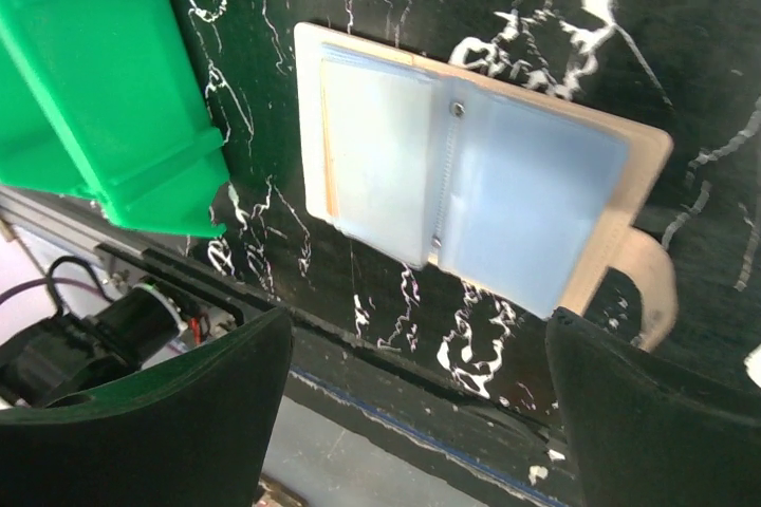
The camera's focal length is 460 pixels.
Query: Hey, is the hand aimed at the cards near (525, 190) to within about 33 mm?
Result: no
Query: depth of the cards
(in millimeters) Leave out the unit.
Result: 187
